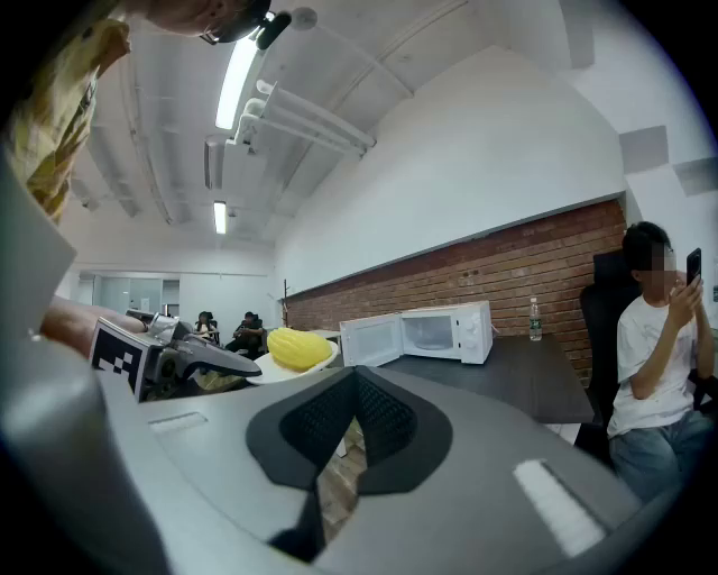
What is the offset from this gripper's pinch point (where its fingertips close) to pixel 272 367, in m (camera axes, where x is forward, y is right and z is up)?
(0.115, -0.124, -0.072)

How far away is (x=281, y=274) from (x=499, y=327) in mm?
4174

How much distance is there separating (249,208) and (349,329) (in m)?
3.651

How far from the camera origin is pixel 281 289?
12.712 feet

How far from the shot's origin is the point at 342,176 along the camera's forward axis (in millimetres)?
2011

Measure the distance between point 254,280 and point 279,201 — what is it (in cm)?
229.7

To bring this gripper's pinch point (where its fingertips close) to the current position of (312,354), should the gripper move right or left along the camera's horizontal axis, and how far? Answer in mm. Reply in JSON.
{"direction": "left", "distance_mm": 60}

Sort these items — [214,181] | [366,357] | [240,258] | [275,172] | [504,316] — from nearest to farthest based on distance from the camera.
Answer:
[366,357], [504,316], [214,181], [275,172], [240,258]

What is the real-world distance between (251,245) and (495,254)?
5.087 m

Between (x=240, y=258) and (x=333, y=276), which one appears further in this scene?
(x=240, y=258)

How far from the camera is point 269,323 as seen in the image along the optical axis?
4.137 meters

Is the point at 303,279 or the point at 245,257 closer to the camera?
the point at 303,279

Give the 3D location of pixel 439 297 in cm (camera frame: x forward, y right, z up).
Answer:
(123.8, 61.0, -10.1)

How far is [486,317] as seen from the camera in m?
0.681

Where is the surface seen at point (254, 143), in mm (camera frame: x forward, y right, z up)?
(1445, -1238, 1644)

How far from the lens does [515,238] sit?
32.37 inches

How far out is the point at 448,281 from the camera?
118.2 centimetres

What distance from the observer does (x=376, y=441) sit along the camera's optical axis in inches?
3.00

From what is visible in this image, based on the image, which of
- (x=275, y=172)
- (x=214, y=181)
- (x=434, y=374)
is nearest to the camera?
(x=434, y=374)

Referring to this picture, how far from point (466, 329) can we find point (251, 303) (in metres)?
4.677

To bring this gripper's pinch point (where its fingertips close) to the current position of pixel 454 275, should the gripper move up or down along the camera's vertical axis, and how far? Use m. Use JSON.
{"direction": "up", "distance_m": 0.113}

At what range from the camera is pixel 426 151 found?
112.0 centimetres

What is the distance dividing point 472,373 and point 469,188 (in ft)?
3.553

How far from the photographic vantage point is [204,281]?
335.8 centimetres

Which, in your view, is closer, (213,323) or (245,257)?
(213,323)

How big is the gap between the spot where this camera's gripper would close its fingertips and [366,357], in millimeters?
719

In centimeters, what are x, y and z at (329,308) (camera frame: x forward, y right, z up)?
(245.1, -45.5, -35.7)
